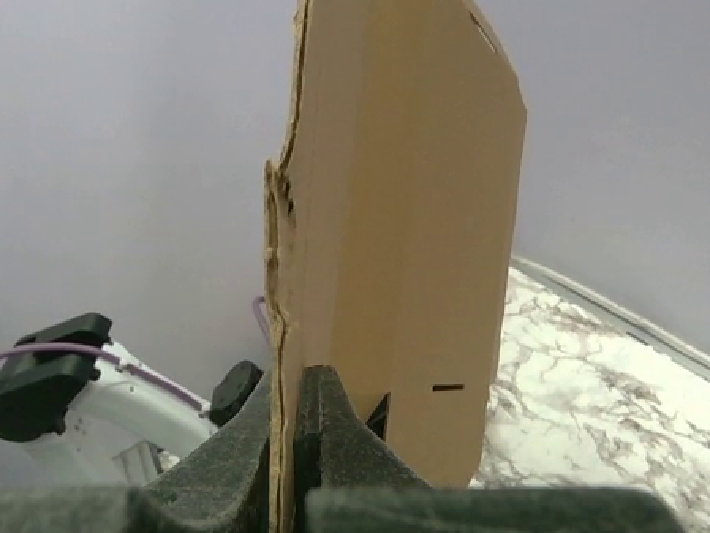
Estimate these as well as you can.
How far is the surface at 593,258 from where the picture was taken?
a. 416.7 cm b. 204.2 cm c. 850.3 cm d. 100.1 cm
d
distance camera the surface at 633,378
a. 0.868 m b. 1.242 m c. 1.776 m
a
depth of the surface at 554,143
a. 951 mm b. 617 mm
a
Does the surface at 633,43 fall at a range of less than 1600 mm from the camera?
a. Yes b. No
a
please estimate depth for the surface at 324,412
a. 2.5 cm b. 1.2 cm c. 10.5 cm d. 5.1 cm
c
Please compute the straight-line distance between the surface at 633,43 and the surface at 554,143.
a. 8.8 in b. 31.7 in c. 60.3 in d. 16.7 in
a
